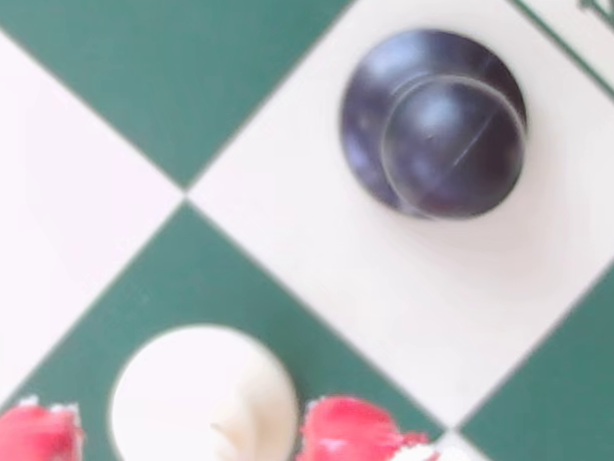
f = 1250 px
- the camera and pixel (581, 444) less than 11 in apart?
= yep
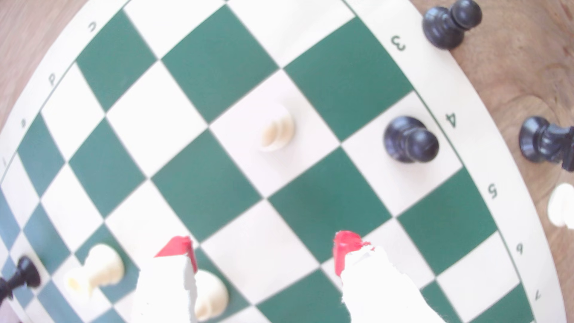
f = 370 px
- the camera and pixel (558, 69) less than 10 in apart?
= yep
